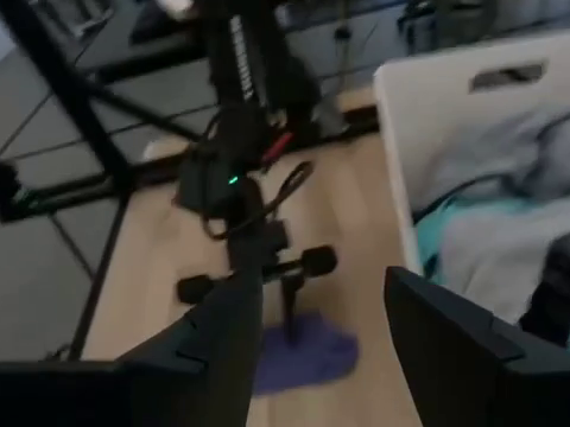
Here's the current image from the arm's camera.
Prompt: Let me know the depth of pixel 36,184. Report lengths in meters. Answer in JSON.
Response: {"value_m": 0.900}

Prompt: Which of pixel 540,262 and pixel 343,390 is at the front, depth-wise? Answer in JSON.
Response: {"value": "pixel 540,262"}

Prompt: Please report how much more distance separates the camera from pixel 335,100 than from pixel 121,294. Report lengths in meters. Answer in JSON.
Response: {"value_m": 0.191}

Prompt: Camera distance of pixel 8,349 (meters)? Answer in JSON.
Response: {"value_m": 0.555}

